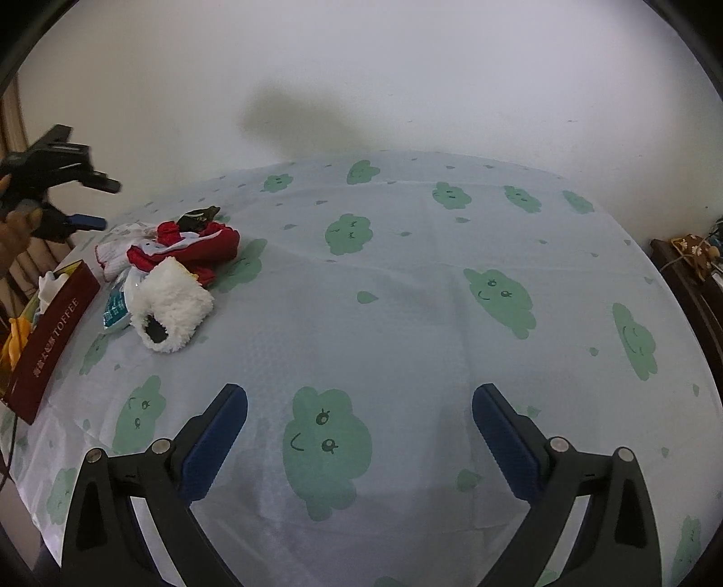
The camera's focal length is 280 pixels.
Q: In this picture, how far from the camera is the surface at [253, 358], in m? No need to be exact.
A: About 0.16 metres.
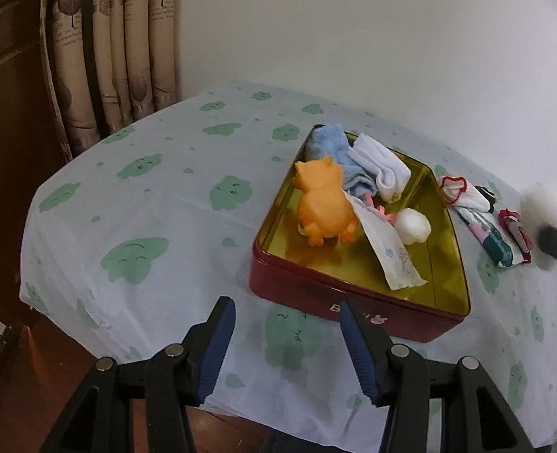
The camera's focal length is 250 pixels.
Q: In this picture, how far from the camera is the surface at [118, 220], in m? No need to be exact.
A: About 0.22 metres.
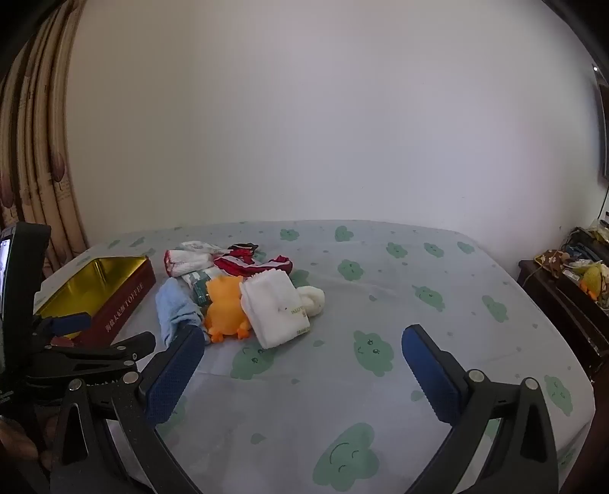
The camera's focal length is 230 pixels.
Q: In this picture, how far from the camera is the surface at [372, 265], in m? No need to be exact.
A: About 0.39 metres.
